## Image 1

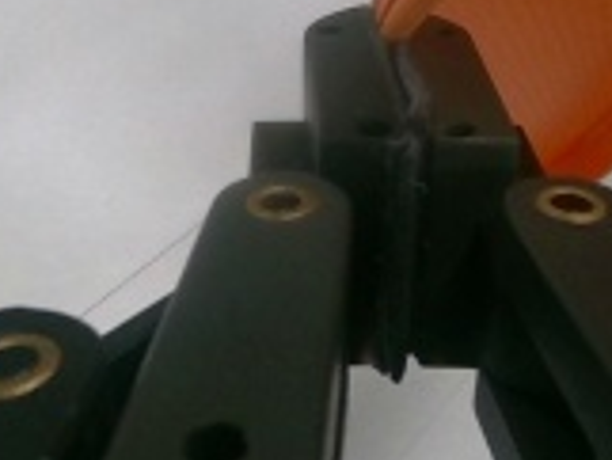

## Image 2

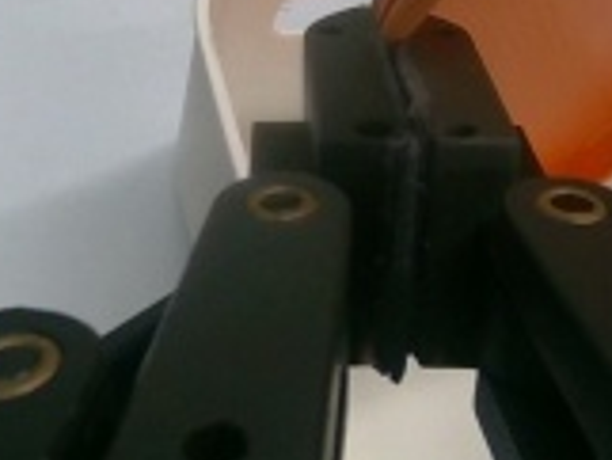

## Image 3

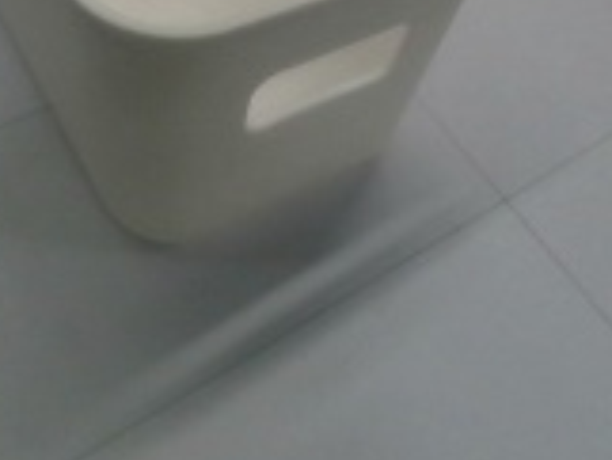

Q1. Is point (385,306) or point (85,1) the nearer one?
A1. point (85,1)

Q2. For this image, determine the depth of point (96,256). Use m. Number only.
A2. 0.218

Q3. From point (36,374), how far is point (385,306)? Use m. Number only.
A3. 0.089

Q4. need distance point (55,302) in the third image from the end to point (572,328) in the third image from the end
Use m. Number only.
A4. 0.186

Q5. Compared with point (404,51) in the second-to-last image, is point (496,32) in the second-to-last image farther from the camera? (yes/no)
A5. yes

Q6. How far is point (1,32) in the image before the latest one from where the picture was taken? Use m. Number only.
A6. 0.250

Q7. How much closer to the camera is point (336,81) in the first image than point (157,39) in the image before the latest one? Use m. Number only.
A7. 0.162

